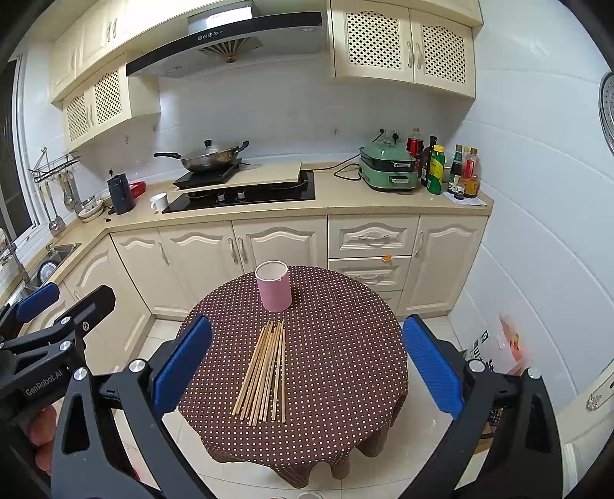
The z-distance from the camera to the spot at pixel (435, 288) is 117 cm.
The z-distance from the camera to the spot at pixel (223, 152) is 99 cm.
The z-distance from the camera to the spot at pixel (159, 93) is 104 cm.
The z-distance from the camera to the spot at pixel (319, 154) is 133 cm.
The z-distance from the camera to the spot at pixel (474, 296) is 103 cm.
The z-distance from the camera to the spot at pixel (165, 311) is 133 cm.
